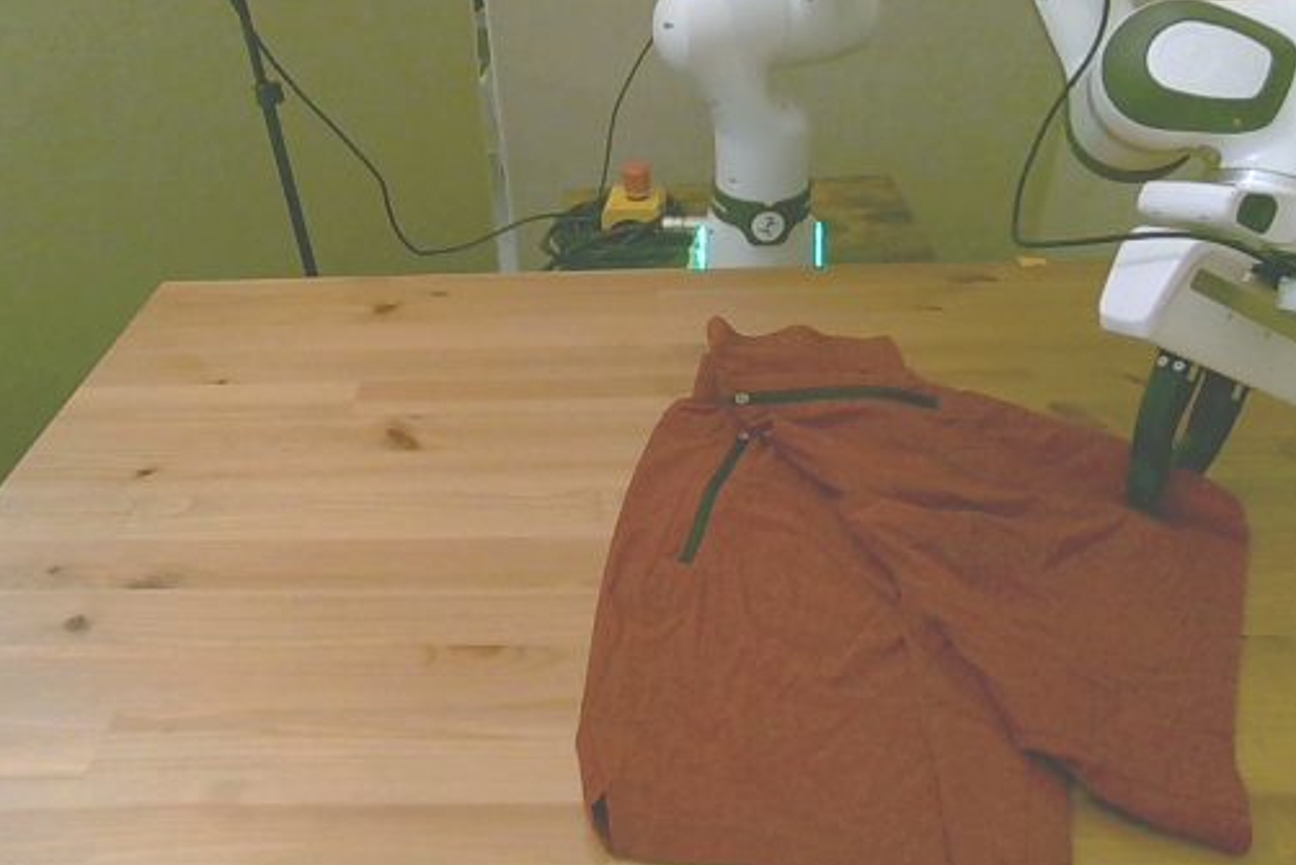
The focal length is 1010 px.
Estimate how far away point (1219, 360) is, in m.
0.64
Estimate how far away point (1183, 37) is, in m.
0.63
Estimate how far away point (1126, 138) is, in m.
0.68
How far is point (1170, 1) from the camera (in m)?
0.64
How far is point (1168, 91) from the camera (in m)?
0.63
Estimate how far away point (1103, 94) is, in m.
0.66
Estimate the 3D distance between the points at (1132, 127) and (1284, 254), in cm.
12.0
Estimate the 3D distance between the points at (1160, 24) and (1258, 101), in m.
0.07
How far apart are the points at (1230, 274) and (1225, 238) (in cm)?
3.8
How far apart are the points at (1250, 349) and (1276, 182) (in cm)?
10.8
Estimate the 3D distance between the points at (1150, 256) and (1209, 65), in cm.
12.6
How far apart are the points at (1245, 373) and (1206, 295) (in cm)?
7.6
